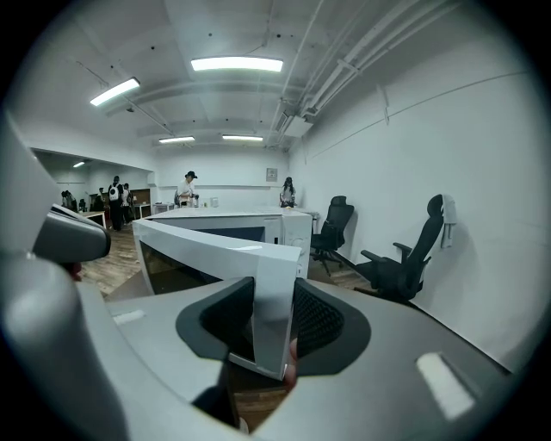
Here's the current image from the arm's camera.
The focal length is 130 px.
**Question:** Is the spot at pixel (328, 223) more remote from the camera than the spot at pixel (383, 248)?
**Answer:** yes

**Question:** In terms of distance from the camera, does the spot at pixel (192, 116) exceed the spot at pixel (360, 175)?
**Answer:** yes

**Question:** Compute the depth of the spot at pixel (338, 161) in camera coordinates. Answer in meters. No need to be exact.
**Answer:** 2.2

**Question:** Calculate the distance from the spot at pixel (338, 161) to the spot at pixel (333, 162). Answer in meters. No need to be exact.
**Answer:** 0.2

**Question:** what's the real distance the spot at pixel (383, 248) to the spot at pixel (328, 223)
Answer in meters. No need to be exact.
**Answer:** 0.9

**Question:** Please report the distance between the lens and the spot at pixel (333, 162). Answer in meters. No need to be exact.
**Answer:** 2.4

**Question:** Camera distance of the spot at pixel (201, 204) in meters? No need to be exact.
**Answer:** 2.5

